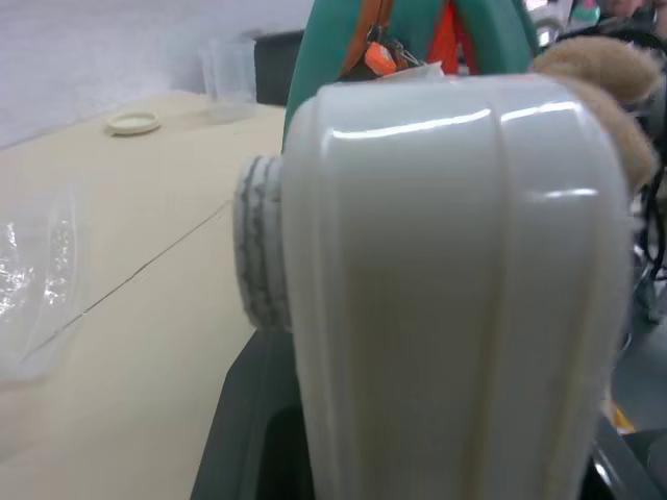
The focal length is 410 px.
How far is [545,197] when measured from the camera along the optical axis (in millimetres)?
51

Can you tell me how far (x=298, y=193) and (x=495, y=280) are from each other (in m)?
0.028

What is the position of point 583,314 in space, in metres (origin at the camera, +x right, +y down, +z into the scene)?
(0.033, 0.008, 0.053)

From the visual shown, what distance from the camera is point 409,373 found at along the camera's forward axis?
2.25 inches

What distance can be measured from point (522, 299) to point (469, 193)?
16mm

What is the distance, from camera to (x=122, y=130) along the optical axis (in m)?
0.663

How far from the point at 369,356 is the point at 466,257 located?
1.9 centimetres

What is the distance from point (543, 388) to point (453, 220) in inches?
1.07

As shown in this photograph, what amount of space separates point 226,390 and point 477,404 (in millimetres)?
39

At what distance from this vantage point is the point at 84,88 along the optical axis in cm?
73.2

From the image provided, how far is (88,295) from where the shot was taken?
33.7 cm

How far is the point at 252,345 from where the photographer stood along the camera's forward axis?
74 millimetres

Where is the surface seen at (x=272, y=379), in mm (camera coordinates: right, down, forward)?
(-10, 20, 65)

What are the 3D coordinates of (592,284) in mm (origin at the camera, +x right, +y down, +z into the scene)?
(33, 4, 52)

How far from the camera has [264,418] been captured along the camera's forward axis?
60 mm

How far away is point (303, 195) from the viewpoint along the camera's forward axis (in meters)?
0.053

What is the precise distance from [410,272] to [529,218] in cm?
1.6

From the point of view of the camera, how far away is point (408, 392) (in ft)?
0.190
